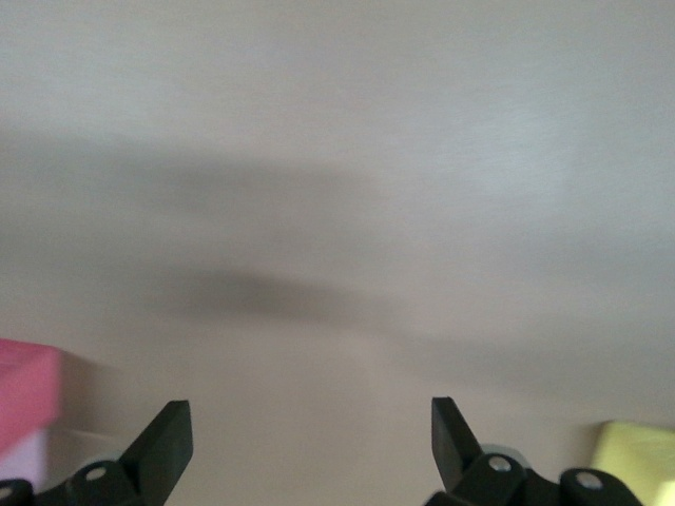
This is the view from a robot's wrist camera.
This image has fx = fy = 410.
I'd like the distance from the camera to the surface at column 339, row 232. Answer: 28.1 cm
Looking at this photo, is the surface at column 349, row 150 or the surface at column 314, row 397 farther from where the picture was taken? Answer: the surface at column 314, row 397
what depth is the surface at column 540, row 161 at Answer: 26.7 cm
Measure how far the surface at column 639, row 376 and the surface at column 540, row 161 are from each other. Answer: 17.8 cm
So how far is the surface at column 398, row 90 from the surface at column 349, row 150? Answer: 4.9 cm
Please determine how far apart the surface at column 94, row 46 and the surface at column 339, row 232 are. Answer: 19.8 cm
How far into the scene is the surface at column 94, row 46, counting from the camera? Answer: 25.9 cm
